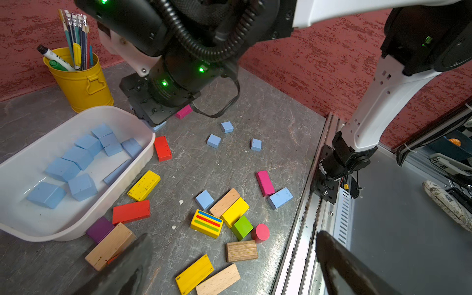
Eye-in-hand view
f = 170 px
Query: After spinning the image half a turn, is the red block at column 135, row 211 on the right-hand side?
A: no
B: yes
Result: B
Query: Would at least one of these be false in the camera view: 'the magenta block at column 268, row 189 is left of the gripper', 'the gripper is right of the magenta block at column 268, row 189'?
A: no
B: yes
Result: B
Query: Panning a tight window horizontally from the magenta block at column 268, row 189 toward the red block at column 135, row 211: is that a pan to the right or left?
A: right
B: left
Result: B
